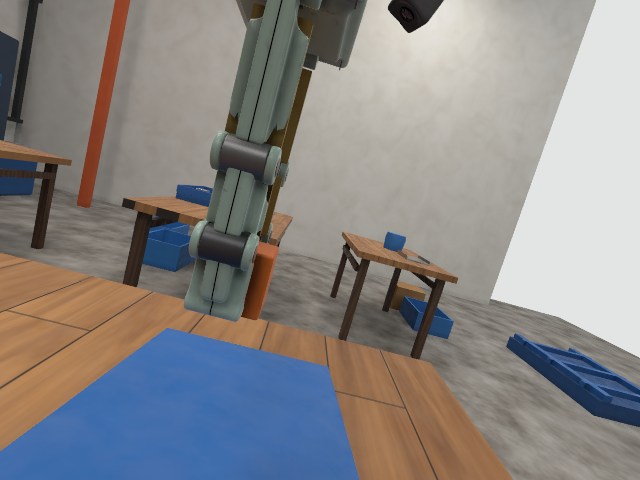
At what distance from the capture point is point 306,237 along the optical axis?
5825 millimetres

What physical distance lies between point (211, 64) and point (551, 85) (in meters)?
5.50

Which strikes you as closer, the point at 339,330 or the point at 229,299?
the point at 229,299

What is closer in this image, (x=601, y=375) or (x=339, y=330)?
(x=339, y=330)

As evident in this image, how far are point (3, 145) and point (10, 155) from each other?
36.8 centimetres

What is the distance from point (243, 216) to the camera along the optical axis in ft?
0.60

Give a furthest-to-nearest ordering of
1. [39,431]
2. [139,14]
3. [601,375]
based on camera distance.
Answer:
[139,14], [601,375], [39,431]

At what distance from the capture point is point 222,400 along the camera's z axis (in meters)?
0.36

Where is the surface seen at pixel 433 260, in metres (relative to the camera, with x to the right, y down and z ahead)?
(1.969, 0.356, 5.944)

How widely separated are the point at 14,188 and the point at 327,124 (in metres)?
4.34

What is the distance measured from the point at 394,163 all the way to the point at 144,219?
4536mm

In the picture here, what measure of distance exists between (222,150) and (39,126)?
23.330 feet

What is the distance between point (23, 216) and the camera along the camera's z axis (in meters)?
3.62

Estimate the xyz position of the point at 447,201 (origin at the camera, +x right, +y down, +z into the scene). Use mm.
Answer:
(2162, -653, 5810)

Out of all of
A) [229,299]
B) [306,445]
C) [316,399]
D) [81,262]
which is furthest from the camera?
[81,262]

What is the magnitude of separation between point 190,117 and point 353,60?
276.2cm

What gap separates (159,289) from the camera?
2.72 meters

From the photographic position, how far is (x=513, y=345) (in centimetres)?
372.8

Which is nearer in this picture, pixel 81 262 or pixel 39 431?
pixel 39 431

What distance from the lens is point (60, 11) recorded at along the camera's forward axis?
206.34 inches

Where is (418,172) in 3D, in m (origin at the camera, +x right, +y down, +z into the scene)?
(1.647, -1.129, 5.730)

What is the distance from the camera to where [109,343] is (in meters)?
0.48

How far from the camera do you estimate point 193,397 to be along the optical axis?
352 mm
